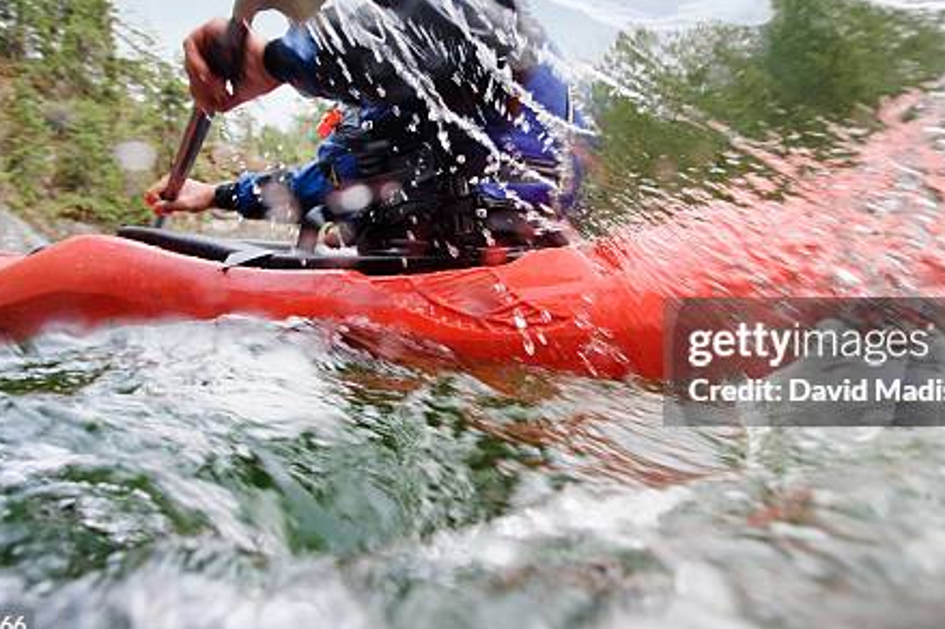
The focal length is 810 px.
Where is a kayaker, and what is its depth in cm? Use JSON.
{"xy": [414, 102], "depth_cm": 167.5}
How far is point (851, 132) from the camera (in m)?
1.096
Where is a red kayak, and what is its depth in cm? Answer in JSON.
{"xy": [633, 263], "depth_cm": 138.3}
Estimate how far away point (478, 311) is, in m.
1.411
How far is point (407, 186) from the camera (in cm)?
178.1
